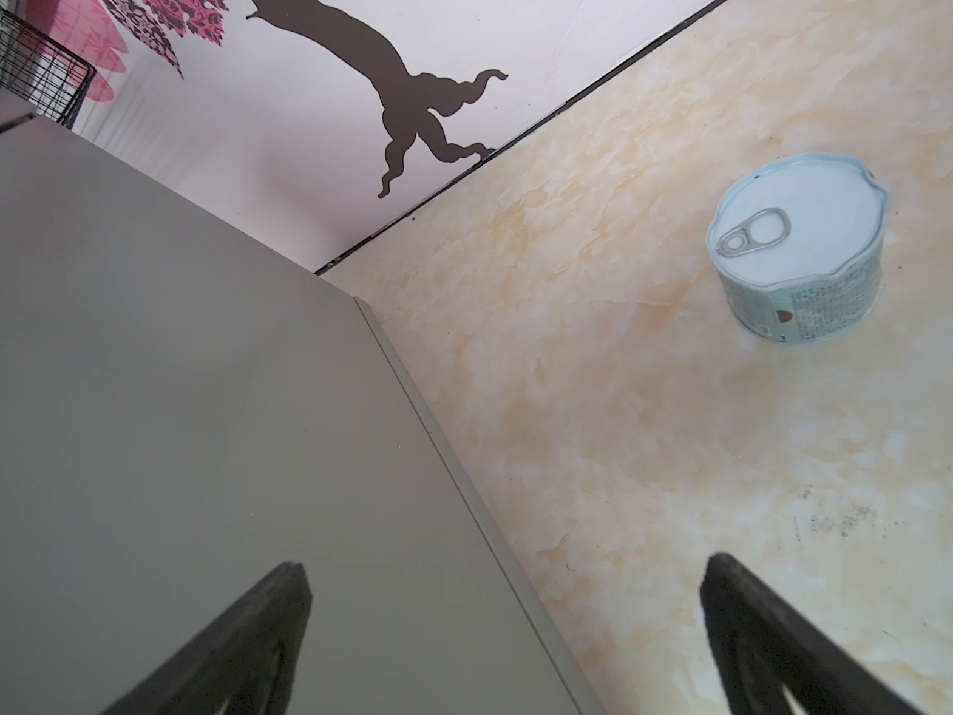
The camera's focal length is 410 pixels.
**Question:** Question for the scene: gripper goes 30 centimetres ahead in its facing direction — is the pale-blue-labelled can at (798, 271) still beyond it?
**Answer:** no

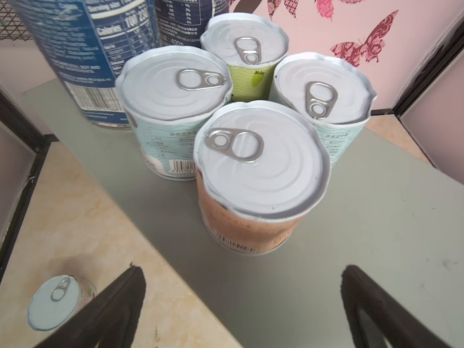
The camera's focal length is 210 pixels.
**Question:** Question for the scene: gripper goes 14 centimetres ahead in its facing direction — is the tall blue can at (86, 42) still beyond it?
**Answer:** no

